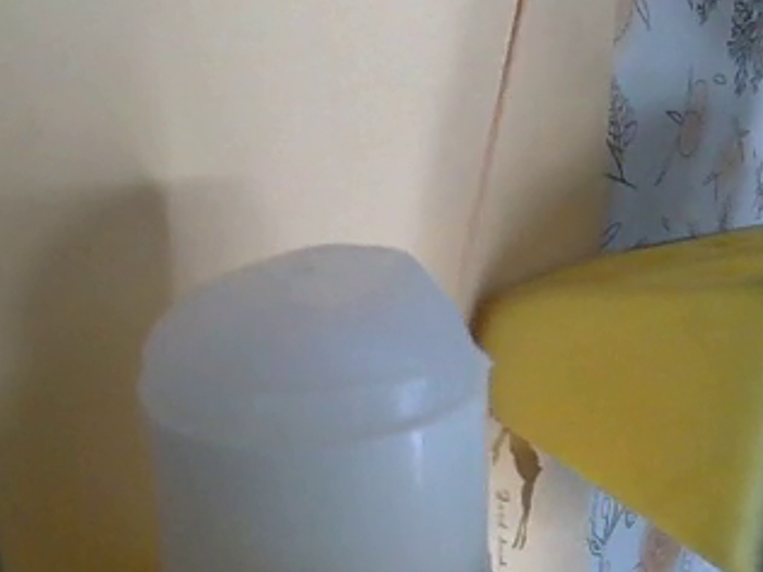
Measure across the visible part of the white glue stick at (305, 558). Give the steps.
Physical span ≈ 2.2 cm
Edges: (159, 566), (490, 549)
Span in the image = sqrt((490 - 159)^2 + (566 - 549)^2) = 331 px
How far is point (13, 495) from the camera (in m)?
0.076
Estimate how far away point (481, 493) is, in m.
0.062
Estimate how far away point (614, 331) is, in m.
0.111
